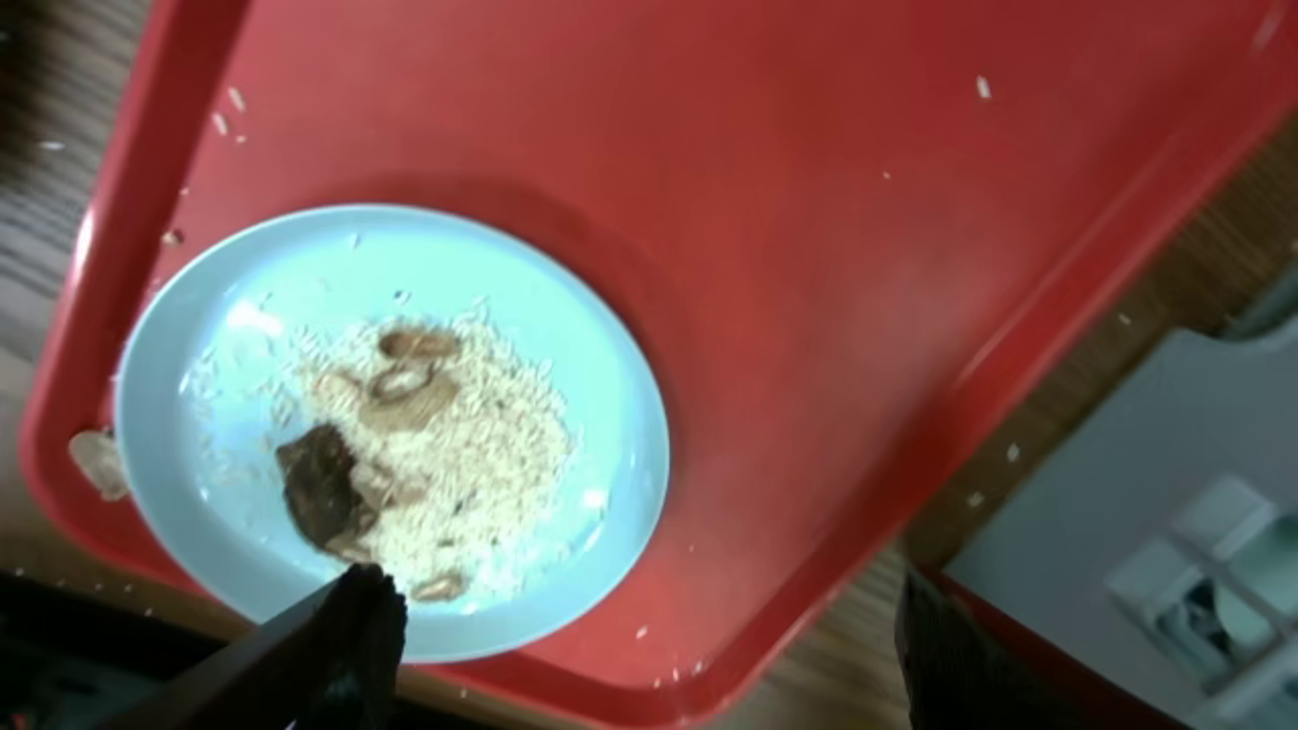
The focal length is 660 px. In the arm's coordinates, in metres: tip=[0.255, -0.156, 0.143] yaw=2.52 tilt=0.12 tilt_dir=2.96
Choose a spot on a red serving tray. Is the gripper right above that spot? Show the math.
Red serving tray: at (854, 234)
Spot straight below the gripper: (601, 304)
Error right in the image ≈ 0.089 m
Error up in the image ≈ 0.021 m
Image right, in the arm's axes = (cos(yaw), sin(yaw)) = (cos(2.52), sin(2.52)) = (-0.813, 0.582)
Image up, in the arm's axes = (-sin(yaw), cos(yaw)) = (-0.582, -0.813)
Move = error right * image right + error up * image up = 0.089 * (-0.813, 0.582) + 0.021 * (-0.582, -0.813) = (-0.085, 0.035) m
New position = tip + move = (0.255, -0.156) + (-0.085, 0.035) = (0.170, -0.121) m
Length of the move = sqrt((-0.085)^2 + 0.035^2) = 0.092 m
Lined up (within 0.02 m)? 0.092 >= 0.02, so no
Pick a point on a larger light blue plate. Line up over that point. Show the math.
Larger light blue plate: at (331, 266)
Spot straight below the gripper: (601, 304)
Error right in the image ≈ -0.087 m
Error up in the image ≈ 0.015 m
Image right, in the arm's axes = (cos(yaw), sin(yaw)) = (cos(2.52), sin(2.52)) = (-0.813, 0.582)
Image up, in the arm's axes = (-sin(yaw), cos(yaw)) = (-0.582, -0.813)
Move = error right * image right + error up * image up = -0.087 * (-0.813, 0.582) + 0.015 * (-0.582, -0.813) = (0.062, -0.063) m
New position = tip + move = (0.255, -0.156) + (0.062, -0.063) = (0.317, -0.219) m
Length of the move = sqrt(0.062^2 + (-0.063)^2) = 0.088 m
Lined up before moving (within 0.02 m)? 0.088 >= 0.02, so no
